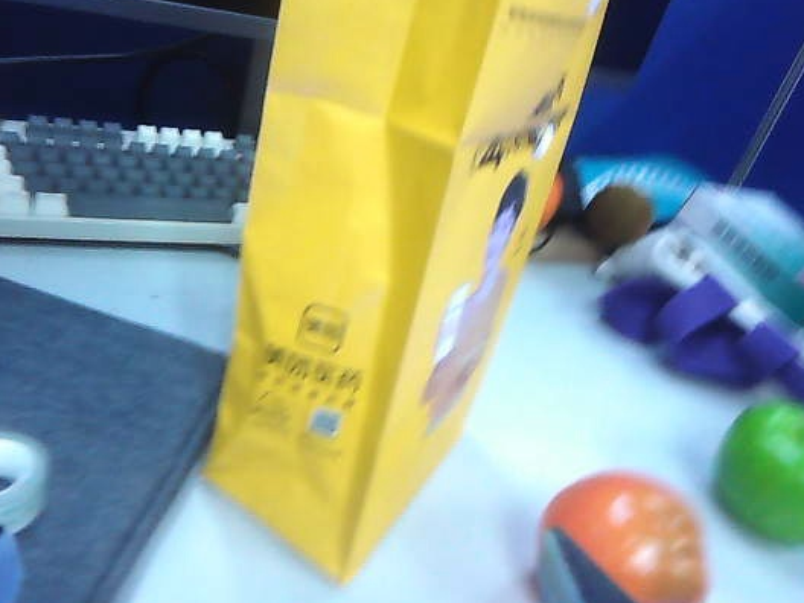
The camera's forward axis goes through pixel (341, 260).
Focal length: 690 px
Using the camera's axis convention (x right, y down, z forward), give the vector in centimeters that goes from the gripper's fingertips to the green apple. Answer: (25.8, 7.8, 31.3)
